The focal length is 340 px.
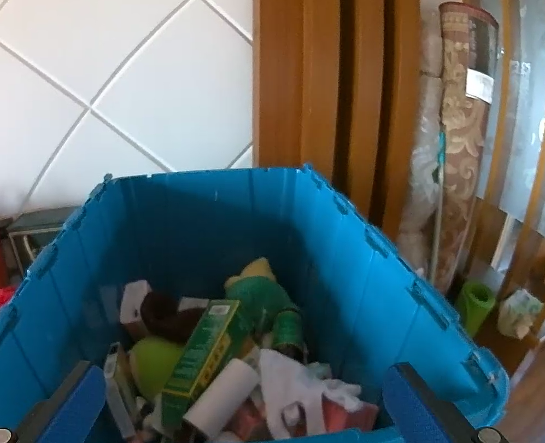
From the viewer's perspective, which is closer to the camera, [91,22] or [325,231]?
[325,231]

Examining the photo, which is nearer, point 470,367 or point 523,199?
point 470,367

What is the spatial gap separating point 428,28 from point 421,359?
1058 millimetres

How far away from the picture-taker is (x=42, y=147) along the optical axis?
29.34 inches

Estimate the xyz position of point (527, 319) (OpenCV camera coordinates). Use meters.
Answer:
(0.952, 0.315, 0.957)

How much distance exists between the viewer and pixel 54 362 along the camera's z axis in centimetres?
27.9

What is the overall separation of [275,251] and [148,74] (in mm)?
561

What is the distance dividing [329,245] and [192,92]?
0.590 meters

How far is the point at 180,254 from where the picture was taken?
692 mm

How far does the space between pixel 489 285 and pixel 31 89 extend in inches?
67.59

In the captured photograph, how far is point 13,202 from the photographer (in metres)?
0.754

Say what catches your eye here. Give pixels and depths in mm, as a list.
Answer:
- white roll (222, 397): 363 mm
- blue plastic bin (367, 275): 406 mm
- green box (201, 356): 397 mm

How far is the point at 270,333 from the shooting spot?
55.0 centimetres

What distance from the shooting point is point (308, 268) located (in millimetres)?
611

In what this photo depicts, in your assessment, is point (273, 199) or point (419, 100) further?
point (419, 100)

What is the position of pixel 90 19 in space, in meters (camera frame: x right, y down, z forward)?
(-0.447, -0.544, 0.676)

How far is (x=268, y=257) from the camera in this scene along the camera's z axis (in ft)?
2.415

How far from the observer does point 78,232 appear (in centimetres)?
40.4
